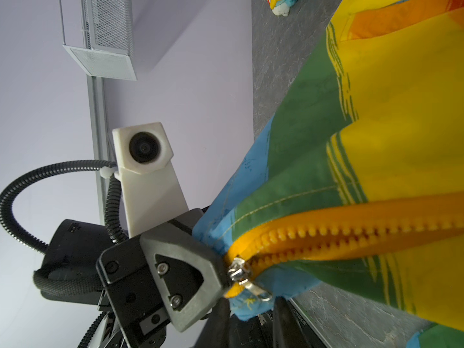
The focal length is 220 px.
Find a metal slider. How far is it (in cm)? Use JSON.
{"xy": [237, 269], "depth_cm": 9.5}
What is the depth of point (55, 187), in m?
0.504
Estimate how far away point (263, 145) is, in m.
0.144
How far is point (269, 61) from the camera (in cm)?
46.8
